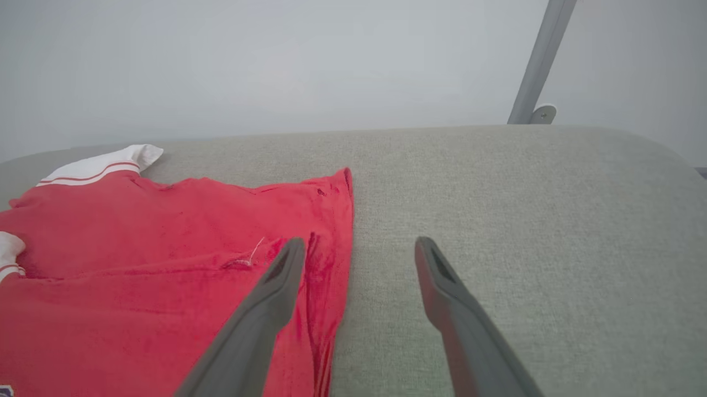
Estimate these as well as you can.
Prompt: Determine the distance from the point at (316, 116) to the grey cushion near (525, 220).
[1] 41.7 cm
[2] 24.3 cm
[3] 14.1 cm
Response: 1

Prompt: Do you think the slanted metal post near (538, 60) or the grey cushion near (525, 220) is closer to the camera?
[1] the grey cushion
[2] the slanted metal post
Response: 1

Prompt: Please give distance of the slanted metal post near (538, 60) from the point at (354, 375).
[1] 97.4 cm
[2] 295.0 cm
[3] 56.0 cm
[4] 169.5 cm
Response: 3

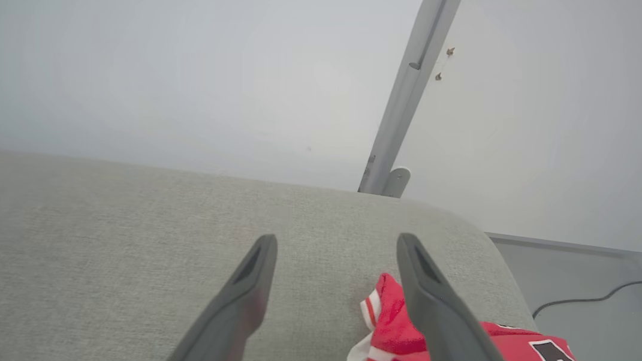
Prompt: Determine the distance from the point at (5, 100) to the point at (75, 360).
[1] 45.1 cm
[2] 168.9 cm
[3] 87.3 cm
[4] 23.3 cm
Response: 1

Prompt: Do you think the point at (33, 186) or the point at (5, 100) is closer to the camera?
[1] the point at (33, 186)
[2] the point at (5, 100)
Response: 1

Prompt: Please give distance of the point at (33, 186) from the point at (133, 48).
[1] 10.8 cm
[2] 20.7 cm
Response: 2

